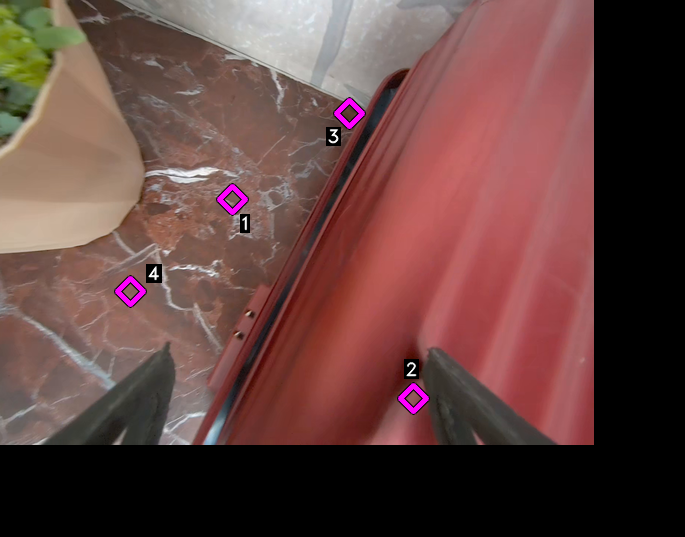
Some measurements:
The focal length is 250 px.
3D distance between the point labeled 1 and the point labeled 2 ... 27.4 cm
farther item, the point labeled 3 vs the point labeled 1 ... the point labeled 3
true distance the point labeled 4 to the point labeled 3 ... 36.4 cm
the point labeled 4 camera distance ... 28.0 cm
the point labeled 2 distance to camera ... 9.7 cm
